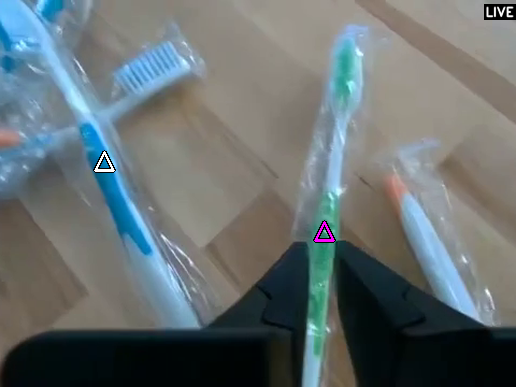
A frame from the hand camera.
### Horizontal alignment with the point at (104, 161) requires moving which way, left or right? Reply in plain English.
The lateral correction needed for the point at (104, 161) is to the left.

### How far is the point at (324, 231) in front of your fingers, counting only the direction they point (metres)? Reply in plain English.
The forward offset of the point at (324, 231) from the gripper's fingertips along the tool axis is 0.029 meters.

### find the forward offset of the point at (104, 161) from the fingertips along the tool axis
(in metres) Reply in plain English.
The forward distance from the fingertips along the approach axis to the point at (104, 161) is 0.036 meters.

